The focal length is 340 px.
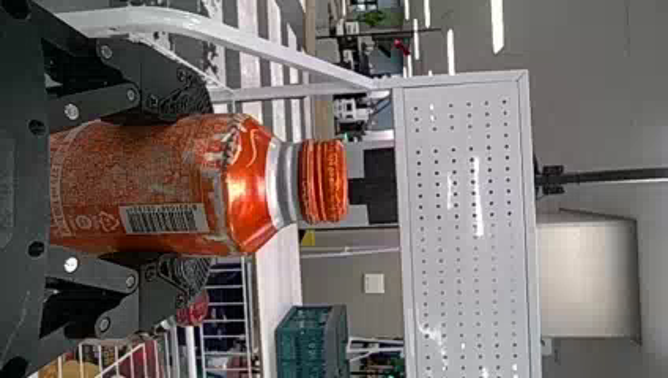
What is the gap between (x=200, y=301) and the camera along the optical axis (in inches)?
13.53

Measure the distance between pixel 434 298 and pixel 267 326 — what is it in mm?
923

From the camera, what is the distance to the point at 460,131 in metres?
0.496

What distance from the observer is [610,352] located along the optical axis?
7.008 feet

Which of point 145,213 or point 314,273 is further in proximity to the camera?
point 314,273

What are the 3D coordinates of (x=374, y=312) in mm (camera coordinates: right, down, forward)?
(249, 780, 2123)

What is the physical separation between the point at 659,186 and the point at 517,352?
1.991 m

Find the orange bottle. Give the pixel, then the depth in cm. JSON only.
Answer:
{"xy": [158, 186], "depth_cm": 13.4}

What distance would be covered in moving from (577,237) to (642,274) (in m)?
0.379

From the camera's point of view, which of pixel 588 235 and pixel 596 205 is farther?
pixel 596 205

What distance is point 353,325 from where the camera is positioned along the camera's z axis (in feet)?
7.025

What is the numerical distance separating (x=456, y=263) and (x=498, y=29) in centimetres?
405.5

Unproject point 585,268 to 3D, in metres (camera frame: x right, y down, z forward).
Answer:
(1.475, 0.476, 1.984)

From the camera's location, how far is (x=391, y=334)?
210.5 centimetres

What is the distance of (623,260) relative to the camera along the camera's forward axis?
195.5 cm

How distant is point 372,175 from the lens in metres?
1.431

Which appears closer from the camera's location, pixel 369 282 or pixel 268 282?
pixel 268 282

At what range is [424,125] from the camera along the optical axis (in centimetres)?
49.6
